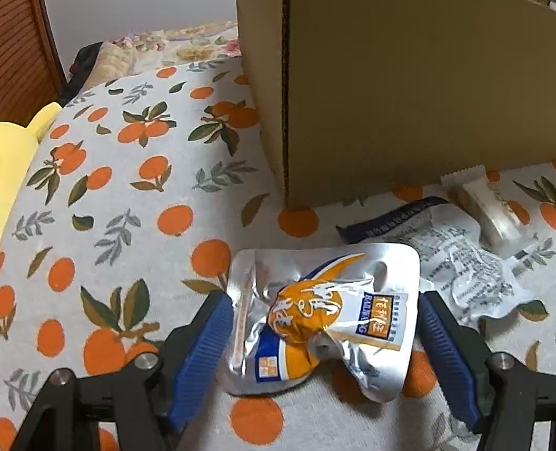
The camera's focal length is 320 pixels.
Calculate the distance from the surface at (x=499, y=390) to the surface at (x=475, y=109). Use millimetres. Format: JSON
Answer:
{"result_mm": 132}
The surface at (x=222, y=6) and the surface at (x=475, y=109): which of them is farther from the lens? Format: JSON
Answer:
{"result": "surface at (x=222, y=6)"}
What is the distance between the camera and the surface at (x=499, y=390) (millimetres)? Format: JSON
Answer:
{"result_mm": 58}
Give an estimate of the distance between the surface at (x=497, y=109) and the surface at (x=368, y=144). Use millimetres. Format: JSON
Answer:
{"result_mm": 78}
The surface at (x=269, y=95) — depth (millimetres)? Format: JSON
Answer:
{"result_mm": 144}
